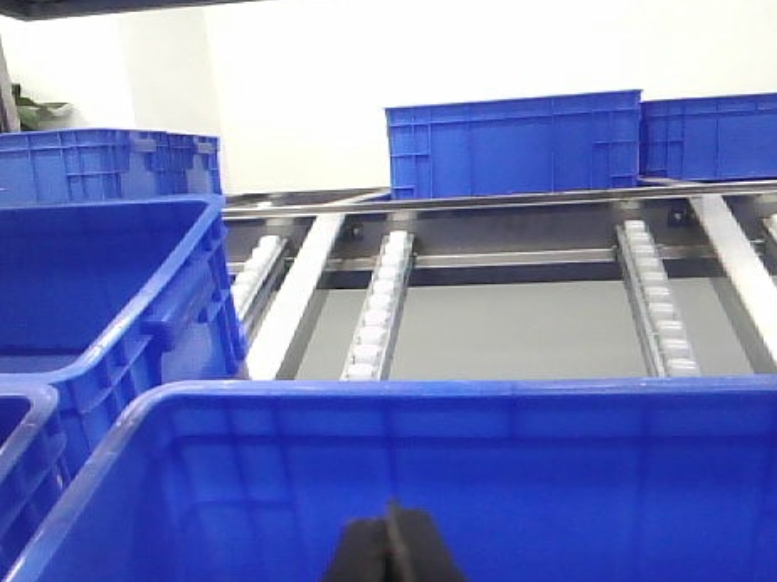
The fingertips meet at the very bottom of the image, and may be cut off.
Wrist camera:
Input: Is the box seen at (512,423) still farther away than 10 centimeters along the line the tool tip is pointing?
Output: yes
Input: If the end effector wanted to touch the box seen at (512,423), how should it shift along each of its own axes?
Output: right 7.1 centimeters, down 12.5 centimeters, forward 31.2 centimeters
